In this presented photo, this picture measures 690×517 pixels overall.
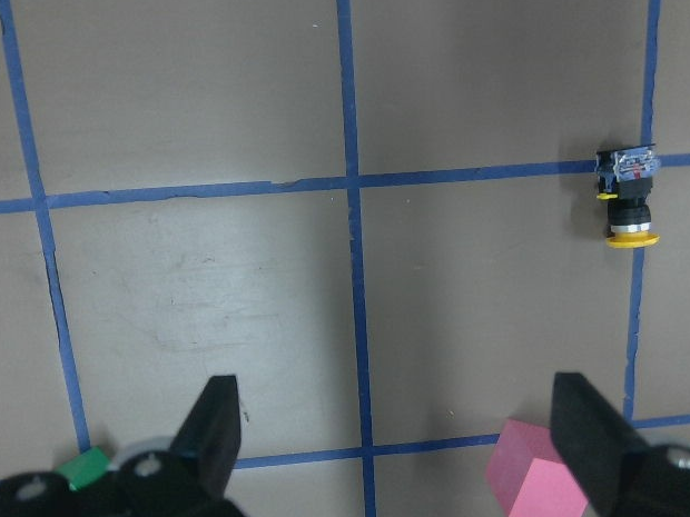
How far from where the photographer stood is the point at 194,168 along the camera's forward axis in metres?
0.40

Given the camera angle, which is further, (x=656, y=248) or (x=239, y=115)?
(x=656, y=248)

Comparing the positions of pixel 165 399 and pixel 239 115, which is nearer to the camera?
pixel 239 115

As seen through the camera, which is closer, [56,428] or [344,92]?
[344,92]

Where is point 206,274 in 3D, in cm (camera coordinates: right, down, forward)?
(-11.1, 1.2, 41.9)

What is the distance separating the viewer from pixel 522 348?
0.45 metres

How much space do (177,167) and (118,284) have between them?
105mm

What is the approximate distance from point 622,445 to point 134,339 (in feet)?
1.30

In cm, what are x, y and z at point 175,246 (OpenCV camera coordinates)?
(-13.3, -1.0, 41.2)

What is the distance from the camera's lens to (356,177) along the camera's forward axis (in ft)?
1.34

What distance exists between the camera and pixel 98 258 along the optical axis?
411 mm

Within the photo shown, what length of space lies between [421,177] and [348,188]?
0.06 metres

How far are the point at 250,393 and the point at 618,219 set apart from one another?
33.1 centimetres

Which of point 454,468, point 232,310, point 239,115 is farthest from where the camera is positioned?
point 454,468

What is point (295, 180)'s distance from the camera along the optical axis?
40.6 cm

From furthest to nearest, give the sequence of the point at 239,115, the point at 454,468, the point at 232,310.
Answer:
1. the point at 454,468
2. the point at 232,310
3. the point at 239,115

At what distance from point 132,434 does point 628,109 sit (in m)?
0.49

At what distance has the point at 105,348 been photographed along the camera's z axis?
42.7 cm

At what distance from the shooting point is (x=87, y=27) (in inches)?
14.72

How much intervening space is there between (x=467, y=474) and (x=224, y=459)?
0.40 m

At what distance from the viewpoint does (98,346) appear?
16.80 inches

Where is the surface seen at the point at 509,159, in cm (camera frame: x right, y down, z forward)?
(13.1, -7.9, 41.2)

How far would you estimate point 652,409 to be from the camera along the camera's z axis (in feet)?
1.54
